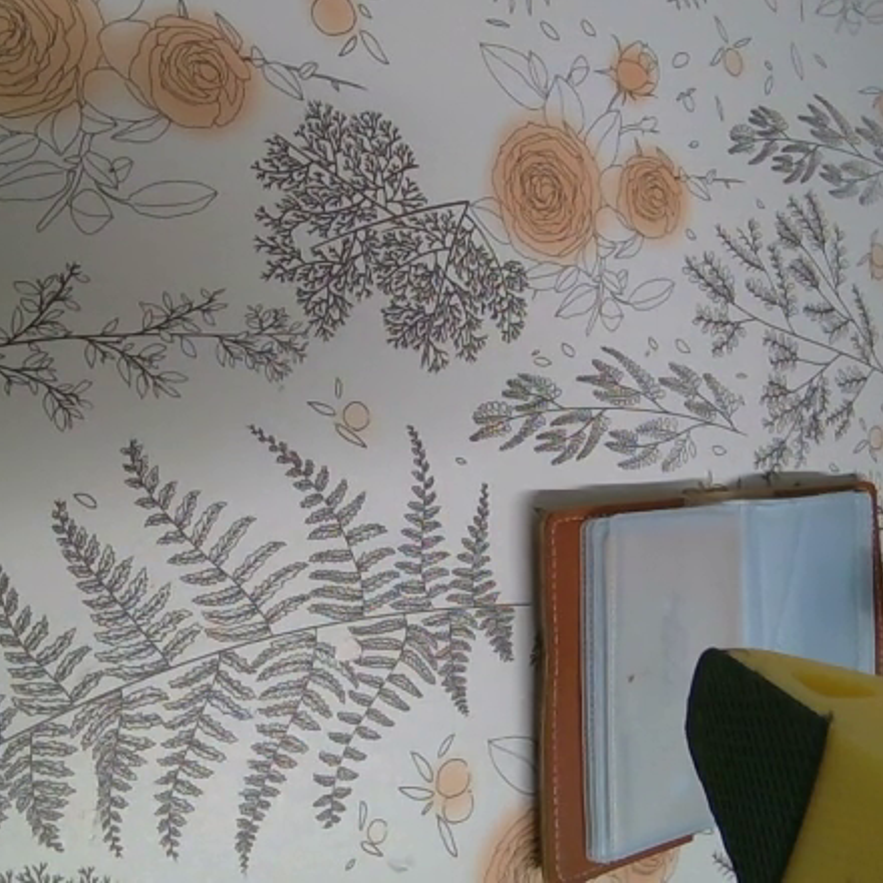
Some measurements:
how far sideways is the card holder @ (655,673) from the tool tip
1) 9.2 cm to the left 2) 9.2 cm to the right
2
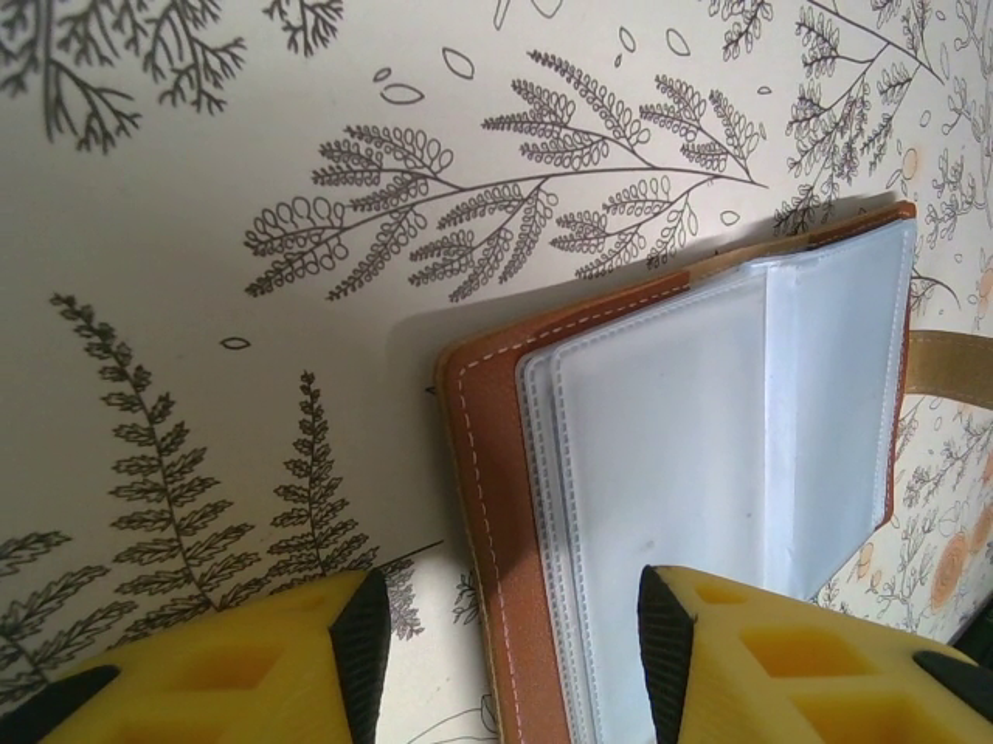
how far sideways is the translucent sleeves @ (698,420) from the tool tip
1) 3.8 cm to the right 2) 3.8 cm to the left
1
